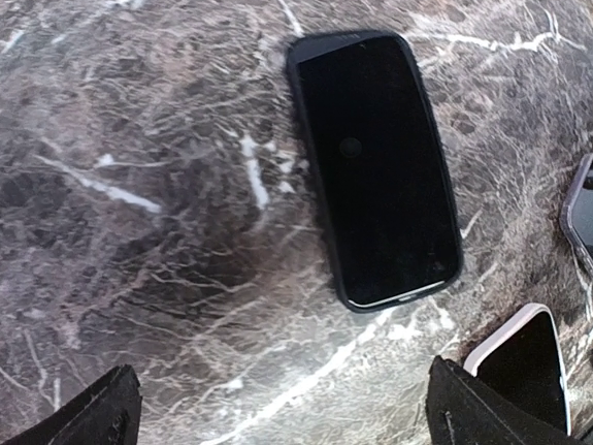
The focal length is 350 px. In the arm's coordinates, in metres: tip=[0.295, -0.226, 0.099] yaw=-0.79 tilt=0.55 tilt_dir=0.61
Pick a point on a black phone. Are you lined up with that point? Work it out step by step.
Black phone: pixel (363, 106)
Where the gripper would land: (266, 324)
Offset right in the picture ~ 0.052 m
Offset up in the picture ~ 0.112 m
Picture right, in the arm's axes = (cos(yaw), sin(yaw)) = (cos(-0.79), sin(-0.79)) = (0.704, -0.710)
Picture up, in the arm's axes = (-sin(yaw), cos(yaw)) = (0.710, 0.704)
Move = offset right * picture right + offset up * picture up = 0.052 * (0.704, -0.710) + 0.112 * (0.710, 0.704) = (0.116, 0.042) m
Target = tip + move = (0.295, -0.226) + (0.116, 0.042) = (0.411, -0.184) m
Length of the move = sqrt(0.116**2 + 0.042**2) = 0.123 m
Lined up (within 0.02 m)? 0.123 >= 0.02, so no
